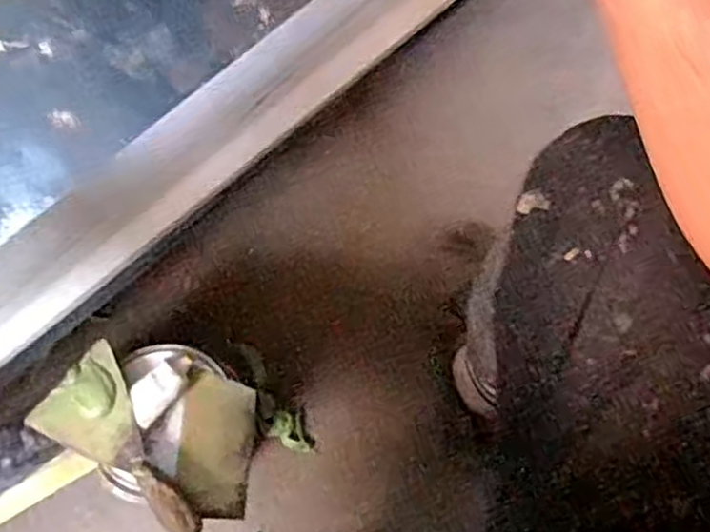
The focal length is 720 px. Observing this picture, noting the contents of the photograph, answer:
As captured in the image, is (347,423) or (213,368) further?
(347,423)

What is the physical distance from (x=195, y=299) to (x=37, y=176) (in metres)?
0.618

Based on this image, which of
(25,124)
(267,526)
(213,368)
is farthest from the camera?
(267,526)

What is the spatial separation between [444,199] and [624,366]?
0.473 meters

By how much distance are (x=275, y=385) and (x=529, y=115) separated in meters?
0.445

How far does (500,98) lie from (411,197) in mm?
165

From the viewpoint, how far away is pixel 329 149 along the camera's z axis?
896 mm

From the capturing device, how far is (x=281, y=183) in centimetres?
89.1

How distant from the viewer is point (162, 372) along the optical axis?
2.332 ft

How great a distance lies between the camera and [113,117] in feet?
0.841

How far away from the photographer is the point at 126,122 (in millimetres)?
259

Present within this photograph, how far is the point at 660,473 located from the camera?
1.482 ft

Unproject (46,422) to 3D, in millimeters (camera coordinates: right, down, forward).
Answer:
(-296, 148, 719)

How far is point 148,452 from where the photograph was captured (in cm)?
71.4

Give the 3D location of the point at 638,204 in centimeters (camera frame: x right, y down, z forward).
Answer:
(17.4, -3.9, 43.9)

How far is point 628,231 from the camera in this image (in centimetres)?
44.0

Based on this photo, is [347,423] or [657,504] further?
[347,423]

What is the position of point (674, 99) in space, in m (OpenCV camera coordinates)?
(0.144, -0.076, 0.317)

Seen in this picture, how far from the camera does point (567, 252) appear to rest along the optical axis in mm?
464

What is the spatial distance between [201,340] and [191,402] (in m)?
0.146

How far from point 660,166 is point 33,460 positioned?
65.0 cm

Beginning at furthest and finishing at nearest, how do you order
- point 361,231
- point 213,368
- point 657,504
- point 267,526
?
point 361,231, point 267,526, point 213,368, point 657,504

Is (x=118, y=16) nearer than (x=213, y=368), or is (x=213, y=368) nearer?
(x=118, y=16)
